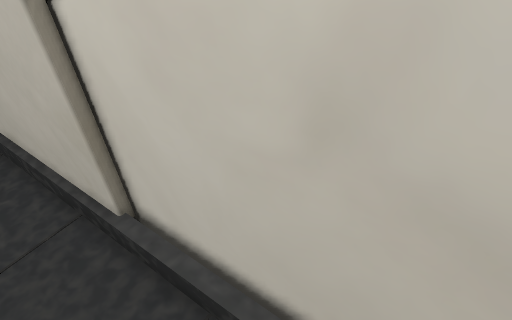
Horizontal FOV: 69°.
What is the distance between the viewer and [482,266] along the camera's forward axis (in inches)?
15.93

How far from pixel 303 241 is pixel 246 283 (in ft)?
0.99

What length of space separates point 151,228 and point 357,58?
0.85 metres

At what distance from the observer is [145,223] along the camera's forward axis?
3.474 ft

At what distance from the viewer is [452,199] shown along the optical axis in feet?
1.25

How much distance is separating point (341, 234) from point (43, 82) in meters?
0.69

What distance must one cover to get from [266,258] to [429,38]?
51.3 cm

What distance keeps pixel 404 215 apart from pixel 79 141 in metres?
0.73

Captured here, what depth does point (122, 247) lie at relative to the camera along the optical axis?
1.04m

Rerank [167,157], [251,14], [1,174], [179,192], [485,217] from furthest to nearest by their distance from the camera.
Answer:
1. [1,174]
2. [179,192]
3. [167,157]
4. [251,14]
5. [485,217]

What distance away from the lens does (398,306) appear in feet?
1.76

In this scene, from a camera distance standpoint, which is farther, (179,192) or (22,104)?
(22,104)

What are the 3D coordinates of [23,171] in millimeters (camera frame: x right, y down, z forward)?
(-838, 41, 1333)

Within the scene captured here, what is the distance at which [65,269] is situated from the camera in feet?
3.26

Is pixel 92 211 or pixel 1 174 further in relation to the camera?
pixel 1 174

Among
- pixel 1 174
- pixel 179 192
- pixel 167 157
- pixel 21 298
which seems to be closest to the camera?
pixel 167 157

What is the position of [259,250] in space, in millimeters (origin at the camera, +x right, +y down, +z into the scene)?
(7, 174, 712)

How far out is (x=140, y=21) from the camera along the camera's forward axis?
0.55 meters

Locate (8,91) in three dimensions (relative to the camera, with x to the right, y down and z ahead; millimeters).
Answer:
(-671, -186, 1002)

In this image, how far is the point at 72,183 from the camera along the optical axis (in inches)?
44.19

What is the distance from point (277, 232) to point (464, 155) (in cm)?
35.2

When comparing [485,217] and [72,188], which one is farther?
[72,188]

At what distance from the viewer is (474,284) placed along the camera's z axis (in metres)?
0.43
